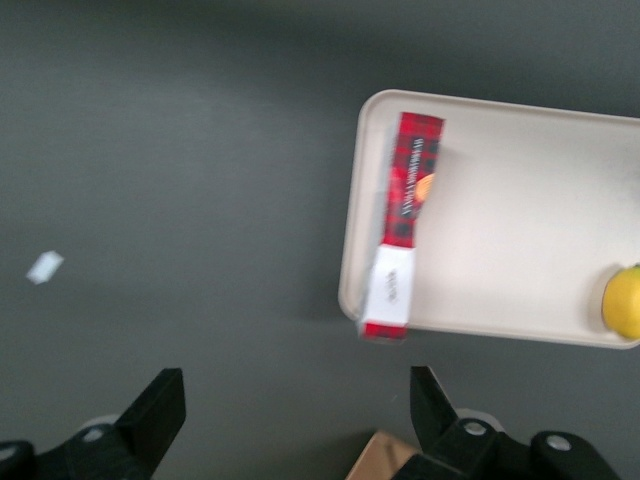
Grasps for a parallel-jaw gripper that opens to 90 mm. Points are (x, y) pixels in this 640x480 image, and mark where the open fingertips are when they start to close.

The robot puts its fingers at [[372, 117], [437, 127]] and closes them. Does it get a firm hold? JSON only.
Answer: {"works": false, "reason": "off_balance"}

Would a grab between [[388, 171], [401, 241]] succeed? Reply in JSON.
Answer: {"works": false, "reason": "too_narrow"}

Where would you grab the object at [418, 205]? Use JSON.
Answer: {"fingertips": [[367, 223], [418, 231]]}

